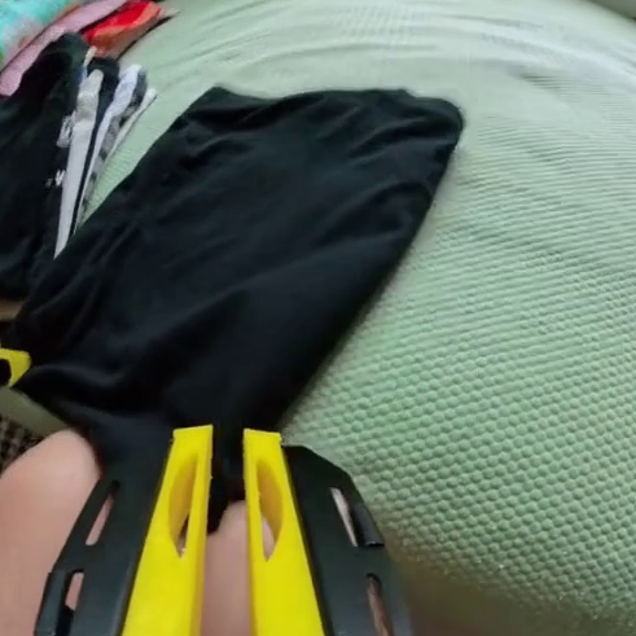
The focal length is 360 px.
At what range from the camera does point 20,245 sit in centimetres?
31.0

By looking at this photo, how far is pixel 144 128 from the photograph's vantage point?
45.8 cm

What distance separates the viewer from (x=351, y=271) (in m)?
0.258

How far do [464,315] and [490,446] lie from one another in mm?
90

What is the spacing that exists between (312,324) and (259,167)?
18.6 cm

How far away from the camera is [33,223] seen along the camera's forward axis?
0.320 meters

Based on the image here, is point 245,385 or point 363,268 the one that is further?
point 363,268

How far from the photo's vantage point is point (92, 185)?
40.7 cm

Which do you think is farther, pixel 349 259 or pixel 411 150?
pixel 411 150

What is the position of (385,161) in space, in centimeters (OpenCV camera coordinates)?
(6.5, -14.7, 33.8)

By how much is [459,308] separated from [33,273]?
0.395 metres

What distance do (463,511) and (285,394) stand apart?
13.4 centimetres

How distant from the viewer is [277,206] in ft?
1.031

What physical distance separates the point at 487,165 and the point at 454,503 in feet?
0.963

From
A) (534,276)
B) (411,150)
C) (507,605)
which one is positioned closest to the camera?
(507,605)

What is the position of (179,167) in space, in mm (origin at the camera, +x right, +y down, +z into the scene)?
(-130, -162, 354)

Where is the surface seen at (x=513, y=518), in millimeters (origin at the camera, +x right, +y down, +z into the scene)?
(127, 108, 186)

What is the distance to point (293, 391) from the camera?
236 mm

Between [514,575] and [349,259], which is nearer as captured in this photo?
[514,575]

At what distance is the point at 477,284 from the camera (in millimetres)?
266

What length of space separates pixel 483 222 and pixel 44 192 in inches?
16.79

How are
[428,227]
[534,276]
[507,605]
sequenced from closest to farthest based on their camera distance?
[507,605] → [534,276] → [428,227]

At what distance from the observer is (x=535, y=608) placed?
0.551 ft
